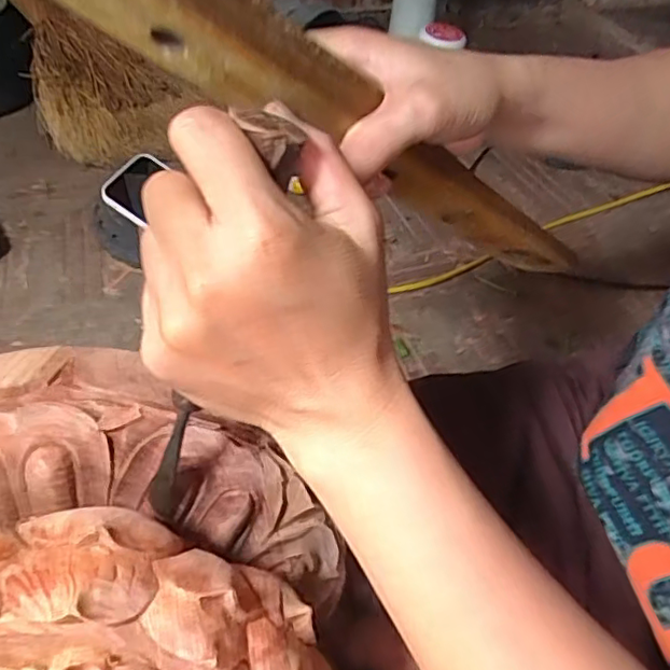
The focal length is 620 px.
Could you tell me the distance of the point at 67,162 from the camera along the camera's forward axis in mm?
850

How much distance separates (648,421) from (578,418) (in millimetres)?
136

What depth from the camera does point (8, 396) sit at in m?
0.27

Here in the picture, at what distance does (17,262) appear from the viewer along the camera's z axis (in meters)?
0.72

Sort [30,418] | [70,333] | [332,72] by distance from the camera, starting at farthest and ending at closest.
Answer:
[70,333] → [30,418] → [332,72]

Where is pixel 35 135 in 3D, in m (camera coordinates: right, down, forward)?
(-0.456, -0.304, 0.911)

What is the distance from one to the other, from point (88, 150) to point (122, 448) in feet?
2.24

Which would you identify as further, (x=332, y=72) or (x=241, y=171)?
(x=332, y=72)

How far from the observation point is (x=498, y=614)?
0.693ft

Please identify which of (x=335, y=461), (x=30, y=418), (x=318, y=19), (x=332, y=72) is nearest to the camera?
(x=335, y=461)

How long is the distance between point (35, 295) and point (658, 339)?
2.061ft

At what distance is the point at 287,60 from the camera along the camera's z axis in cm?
22.8

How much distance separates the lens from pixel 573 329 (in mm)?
694

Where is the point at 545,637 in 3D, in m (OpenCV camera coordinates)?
(0.067, 0.096, 0.213)

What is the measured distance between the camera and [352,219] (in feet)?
0.68

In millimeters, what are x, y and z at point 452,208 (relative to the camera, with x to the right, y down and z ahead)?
(62, -67, 325)

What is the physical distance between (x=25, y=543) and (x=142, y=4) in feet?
0.64

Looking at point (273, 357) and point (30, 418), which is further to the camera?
point (30, 418)

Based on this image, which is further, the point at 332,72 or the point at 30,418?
the point at 30,418

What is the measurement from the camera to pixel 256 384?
208 mm

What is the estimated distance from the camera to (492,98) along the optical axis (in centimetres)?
26.9

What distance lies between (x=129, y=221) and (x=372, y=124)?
0.49 metres

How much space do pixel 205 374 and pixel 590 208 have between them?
76.1 cm
